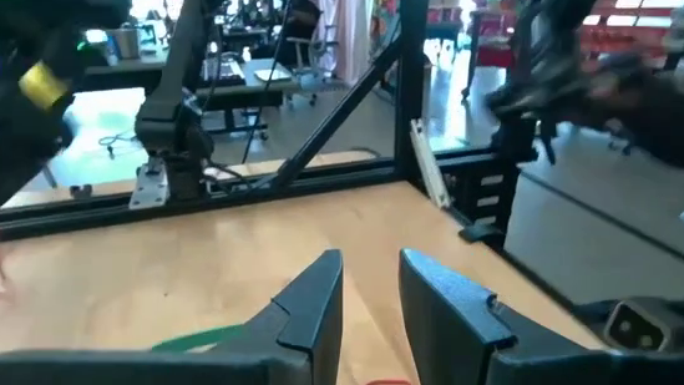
[request] Next: pixel column 198, row 261 or pixel column 442, row 209, which is closer to the camera? Reply in plain English.
[reply] Pixel column 198, row 261 sits closer.
[request] Next: pixel column 449, row 318 or pixel column 6, row 102, which is closer to the camera? Reply in plain English.
[reply] Pixel column 449, row 318 sits closer.
[request] Next: pixel column 621, row 346 or pixel column 126, row 79, which is closer to the camera? Reply in plain English.
[reply] Pixel column 621, row 346 sits closer.
[request] Is the separation between pixel column 378, row 349 and the camera under 700mm?
[reply] yes
[request] What distance separates pixel column 442, row 209 from pixel column 621, row 346? Reply in plain English.
[reply] My estimate is 301mm.
[request] How far is pixel column 126, row 79 away from pixel column 378, row 349? Reply in plain English.
[reply] I get 1072mm.
